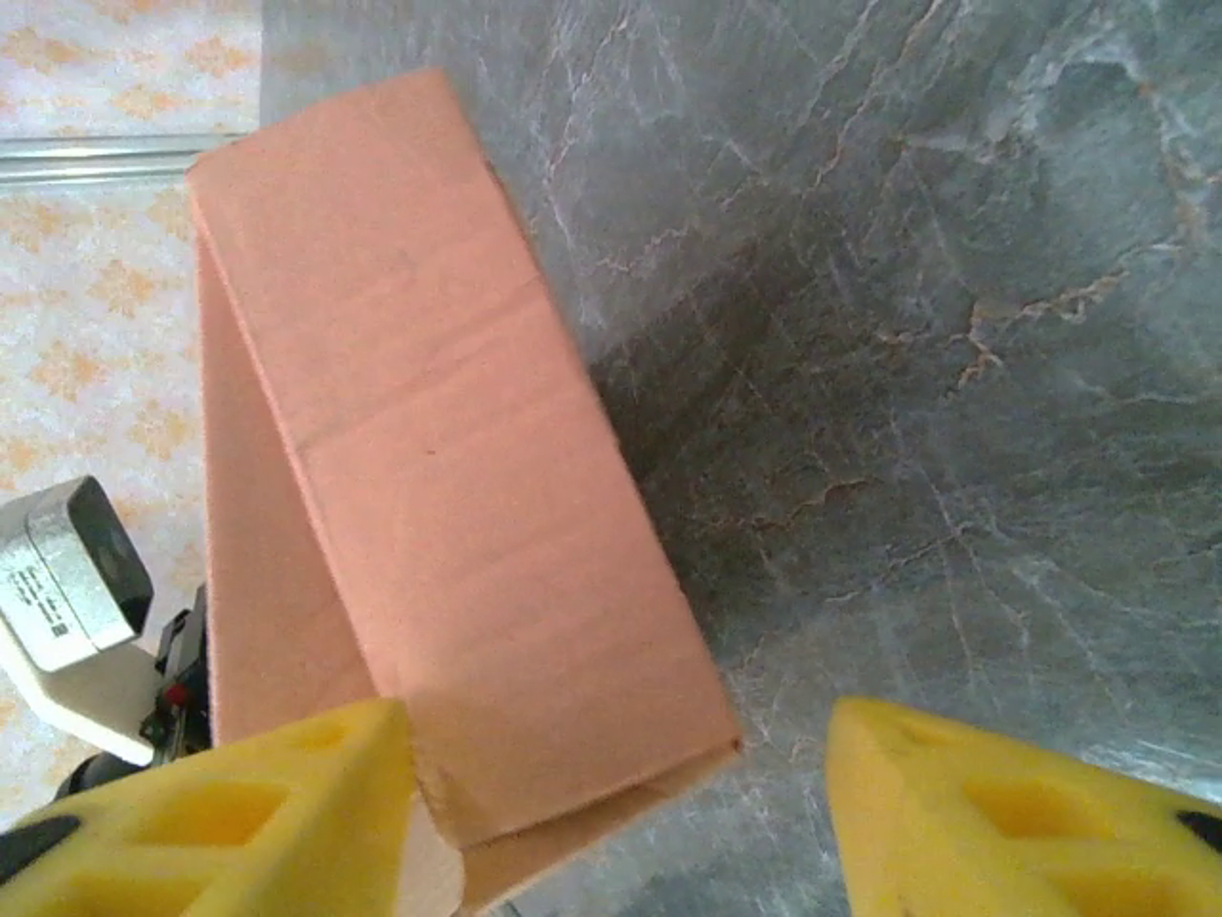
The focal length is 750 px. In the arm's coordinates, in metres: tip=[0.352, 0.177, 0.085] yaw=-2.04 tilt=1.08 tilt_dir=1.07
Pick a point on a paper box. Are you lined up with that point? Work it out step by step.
Paper box: pixel (430, 533)
Spot straight below the gripper: (621, 733)
Offset right in the image ≈ -0.020 m
Offset up in the image ≈ 0.024 m
Image right, in the arm's axes = (cos(yaw), sin(yaw)) = (cos(-2.04), sin(-2.04)) = (-0.452, -0.892)
Image up, in the arm's axes = (-sin(yaw), cos(yaw)) = (0.892, -0.452)
Move = offset right · image right + offset up · image up = -0.020 · (-0.452, -0.892) + 0.024 · (0.892, -0.452) = (0.030, 0.007) m
Target = tip + move = (0.352, 0.177) + (0.030, 0.007) = (0.382, 0.184) m
Distance to move = √(0.030² + 0.007²) = 0.031 m
Lined up (within 0.02 m)? 0.031 ≥ 0.02, so no
